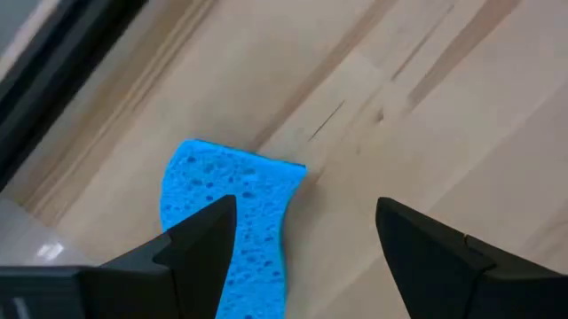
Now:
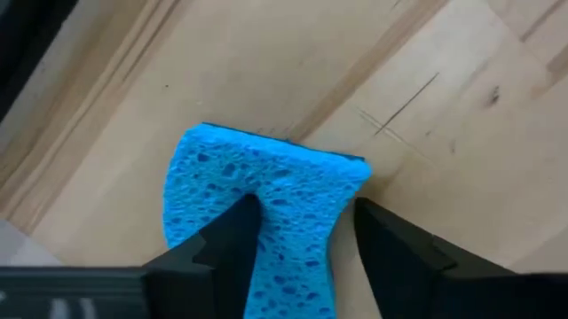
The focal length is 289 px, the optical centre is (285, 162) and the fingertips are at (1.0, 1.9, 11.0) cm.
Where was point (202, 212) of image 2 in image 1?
[186, 201]
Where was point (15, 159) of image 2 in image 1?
[47, 168]
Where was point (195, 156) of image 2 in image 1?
[186, 158]
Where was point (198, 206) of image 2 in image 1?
[183, 196]
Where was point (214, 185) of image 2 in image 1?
[196, 180]
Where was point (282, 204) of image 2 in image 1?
[250, 195]
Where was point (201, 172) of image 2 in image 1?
[188, 170]
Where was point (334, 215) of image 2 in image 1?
[285, 202]
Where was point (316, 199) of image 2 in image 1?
[272, 191]
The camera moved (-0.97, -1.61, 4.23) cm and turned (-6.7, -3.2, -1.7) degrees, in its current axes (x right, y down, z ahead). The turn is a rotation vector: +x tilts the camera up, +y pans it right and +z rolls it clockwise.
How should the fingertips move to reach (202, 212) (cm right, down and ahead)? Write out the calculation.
In image 1: (186, 201)
Lens distortion: small
Corrected for the turn = (186, 201) rotated by (6.7, 3.2, 1.7) degrees = (204, 164)
Parallax in y = 164 − 212 = -48 px
Pixels from centre = 164 − 162 = 2 px
Depth = (focal length × move down − pixels from centre × move ahead) ÷ parallax = (289 × (-1.61) − 2 × 4.23) ÷ (-48) = (-465.29 − 8.46) ÷ (-48) = -473.75 ÷ (-48) = 9.9 cm
Right of the camera = (x − centre x) × depth ÷ focal length = (202 − 285) × 9.9 ÷ 289 = -2.8 cm
Down from the camera = (y − centre y) × depth ÷ focal length = (212 − 162) × 9.9 ÷ 289 = 1.7 cm
From the fingertips = (right, down, depth) − fingertips = (-2.8, 1.7, 9.9) − (1.0, 1.9, 11.0) = (-3.8, -0.2, -1.1) cm
Would closing now pinch that exact spot? maybe
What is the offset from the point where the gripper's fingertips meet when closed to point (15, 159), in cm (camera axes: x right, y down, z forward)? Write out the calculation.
In image 1: (47, 168)
Lens distortion: small
Corrected for the turn = (47, 168) rotated by (6.7, 3.2, 1.7) degrees = (72, 128)
Parallax in x = 72 − 15 = 57 px
Pixels from centre = 72 − 285 = -213 px
Depth = (focal length × move right − pixels from centre × move ahead) ÷ parallax = (289 × (-0.97) − (-213) × 4.23) ÷ 57 = (-280.33 − (-900.99)) ÷ 57 = 620.66 ÷ 57 = 10.9 cm
Right of the camera ≈ -10.4 cm
Down from the camera ≈ -0.1 cm
From the fingertips = (right, down, depth) − fingertips = (-10.4, -0.1, 10.9) − (1.0, 1.9, 11.0) = (-11.4, -2.0, -0.1) cm
Would closing now pinch that exact spot? no
